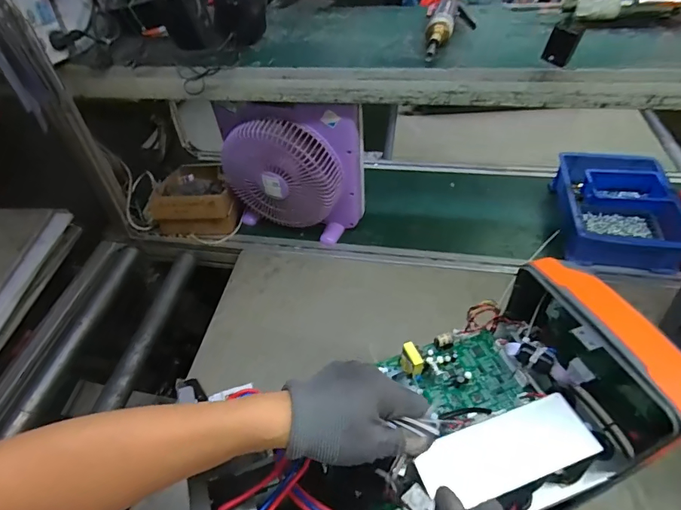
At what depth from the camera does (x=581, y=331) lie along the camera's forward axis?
1.359 ft

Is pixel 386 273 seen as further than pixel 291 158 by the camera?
Yes

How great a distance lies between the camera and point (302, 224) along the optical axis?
0.917m

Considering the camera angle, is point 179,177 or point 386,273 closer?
point 386,273

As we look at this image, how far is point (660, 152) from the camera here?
1.156 metres

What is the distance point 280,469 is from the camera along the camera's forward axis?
0.365m

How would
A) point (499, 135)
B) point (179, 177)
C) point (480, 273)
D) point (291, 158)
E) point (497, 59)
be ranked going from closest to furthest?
point (497, 59) < point (291, 158) < point (480, 273) < point (179, 177) < point (499, 135)

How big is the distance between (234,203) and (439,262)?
0.486 m

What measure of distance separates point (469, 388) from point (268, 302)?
0.485 m

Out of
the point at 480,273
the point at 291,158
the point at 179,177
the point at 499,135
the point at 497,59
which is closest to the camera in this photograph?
the point at 497,59

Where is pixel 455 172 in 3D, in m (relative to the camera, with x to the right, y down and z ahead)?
(0.298, -0.216, 1.128)

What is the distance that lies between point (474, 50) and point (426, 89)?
4.97 inches

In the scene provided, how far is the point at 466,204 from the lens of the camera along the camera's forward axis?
1.062 m

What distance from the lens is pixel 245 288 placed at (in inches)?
34.46

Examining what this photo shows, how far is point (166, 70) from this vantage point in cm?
74.1

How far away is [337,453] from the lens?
11.64 inches

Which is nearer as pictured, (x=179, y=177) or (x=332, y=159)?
(x=332, y=159)

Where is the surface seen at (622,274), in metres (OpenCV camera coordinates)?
(0.564, 0.039, 0.886)

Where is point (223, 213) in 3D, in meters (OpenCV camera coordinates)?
(-0.270, -0.096, 0.954)

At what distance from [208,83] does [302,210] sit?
0.996ft

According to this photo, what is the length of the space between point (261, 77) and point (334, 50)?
0.444 ft

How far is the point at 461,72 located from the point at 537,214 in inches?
19.49

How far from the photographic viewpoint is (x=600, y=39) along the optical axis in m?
0.702
